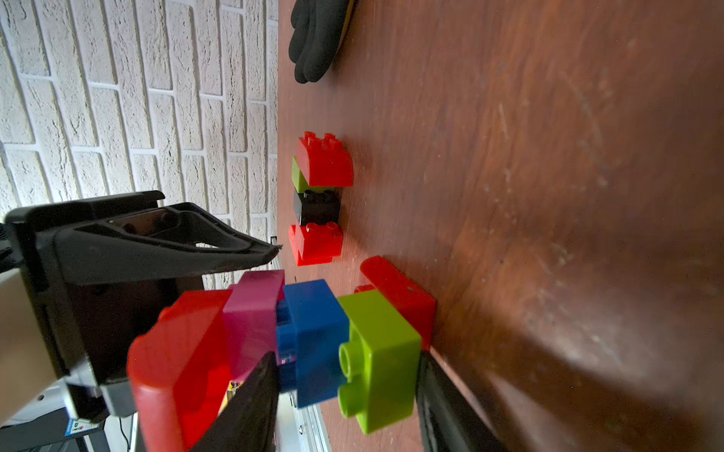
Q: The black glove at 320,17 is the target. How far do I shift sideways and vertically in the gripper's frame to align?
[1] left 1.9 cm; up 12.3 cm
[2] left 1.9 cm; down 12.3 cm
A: 1
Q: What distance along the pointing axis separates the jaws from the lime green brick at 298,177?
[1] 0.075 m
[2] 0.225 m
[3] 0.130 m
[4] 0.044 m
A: 3
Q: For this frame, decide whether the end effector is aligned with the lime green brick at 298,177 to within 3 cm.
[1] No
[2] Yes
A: 1
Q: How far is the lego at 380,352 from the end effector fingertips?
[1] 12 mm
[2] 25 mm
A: 2
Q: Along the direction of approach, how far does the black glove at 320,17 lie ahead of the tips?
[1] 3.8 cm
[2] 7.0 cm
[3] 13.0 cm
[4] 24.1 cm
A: 3
